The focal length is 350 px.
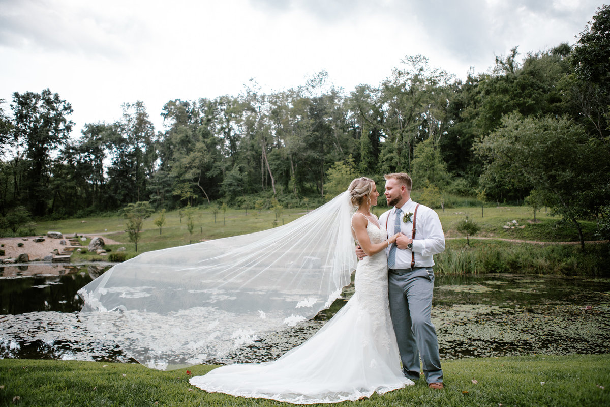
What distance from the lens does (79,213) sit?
152ft

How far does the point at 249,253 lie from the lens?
238 inches

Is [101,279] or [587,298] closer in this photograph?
[101,279]

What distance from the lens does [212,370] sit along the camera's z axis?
4.53 meters

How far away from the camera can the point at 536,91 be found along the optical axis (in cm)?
3416

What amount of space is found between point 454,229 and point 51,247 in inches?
1046

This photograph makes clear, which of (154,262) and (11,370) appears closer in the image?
(11,370)

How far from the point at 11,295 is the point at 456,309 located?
14.5 metres

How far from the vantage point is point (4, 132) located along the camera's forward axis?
30047 millimetres

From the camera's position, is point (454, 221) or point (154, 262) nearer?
point (154, 262)

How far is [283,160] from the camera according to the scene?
168ft

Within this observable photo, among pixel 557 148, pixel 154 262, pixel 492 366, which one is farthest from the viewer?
pixel 557 148

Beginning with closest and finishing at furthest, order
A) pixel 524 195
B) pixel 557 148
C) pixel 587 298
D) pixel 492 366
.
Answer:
pixel 492 366 → pixel 587 298 → pixel 557 148 → pixel 524 195

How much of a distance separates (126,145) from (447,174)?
4489cm

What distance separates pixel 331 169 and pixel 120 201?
33.1m

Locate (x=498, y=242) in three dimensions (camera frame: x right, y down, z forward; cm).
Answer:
(1052, 214, 1919)

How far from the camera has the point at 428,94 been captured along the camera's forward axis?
1583 inches

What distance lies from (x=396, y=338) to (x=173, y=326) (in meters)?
3.41

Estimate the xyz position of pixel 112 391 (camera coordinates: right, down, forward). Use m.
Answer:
(-2.10, 2.05, 3.85)

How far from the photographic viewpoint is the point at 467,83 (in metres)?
46.5

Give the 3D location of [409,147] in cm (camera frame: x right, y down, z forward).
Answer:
(1203, -647, 4075)

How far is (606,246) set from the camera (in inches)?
640

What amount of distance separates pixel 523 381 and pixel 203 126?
54923mm
